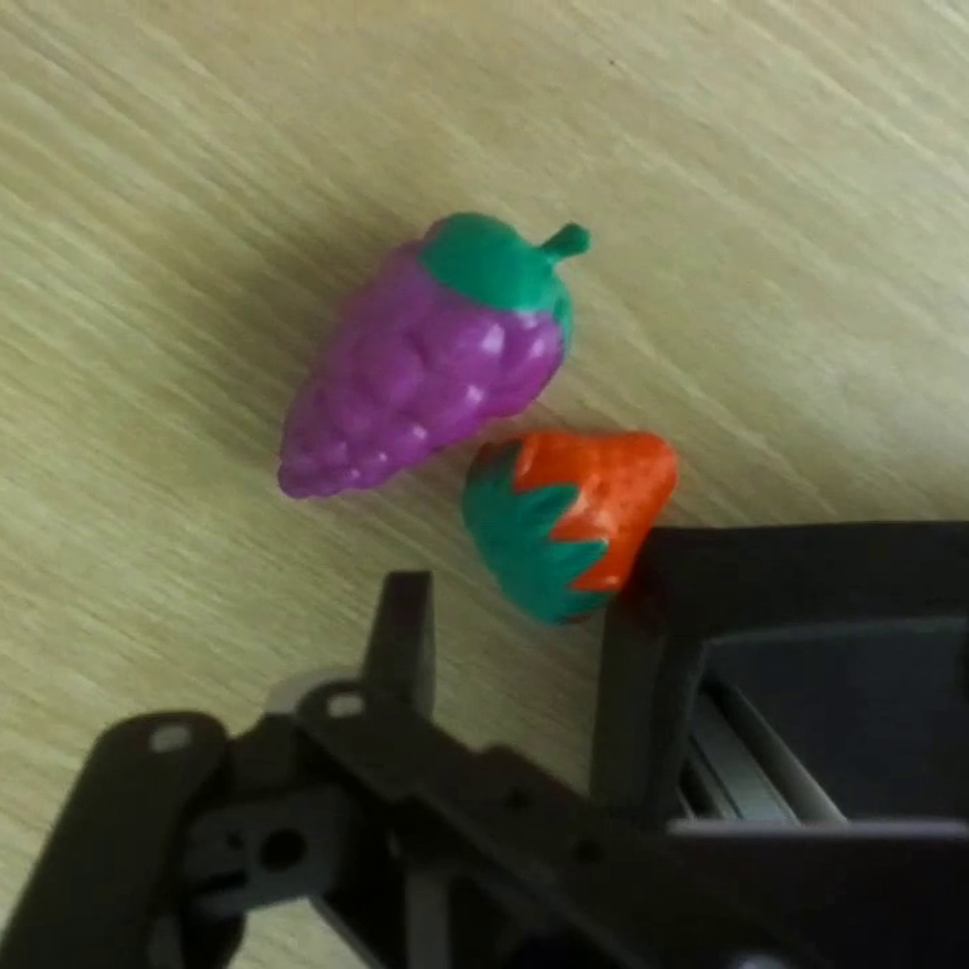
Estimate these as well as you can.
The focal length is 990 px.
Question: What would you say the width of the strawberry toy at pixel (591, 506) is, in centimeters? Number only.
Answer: 4

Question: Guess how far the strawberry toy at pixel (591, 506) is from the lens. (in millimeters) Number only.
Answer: 204

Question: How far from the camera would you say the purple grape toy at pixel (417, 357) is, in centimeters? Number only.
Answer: 19

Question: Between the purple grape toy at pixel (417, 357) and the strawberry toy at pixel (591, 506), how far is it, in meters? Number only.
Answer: 0.05

